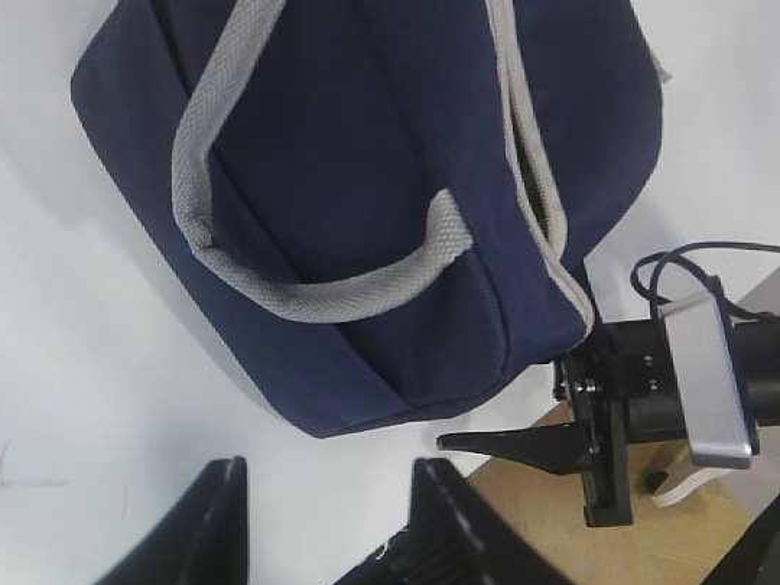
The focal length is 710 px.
**Question:** How much space is there between your fingertips and the grey handle at (367, 295)?
(1) 8.8 cm
(2) 14.8 cm
(3) 5.3 cm
**Answer:** (2) 14.8 cm

**Question:** How much space is there between your fingertips and the bag at (373, 195)?
(1) 35.1 cm
(2) 16.0 cm
(3) 7.3 cm
**Answer:** (2) 16.0 cm

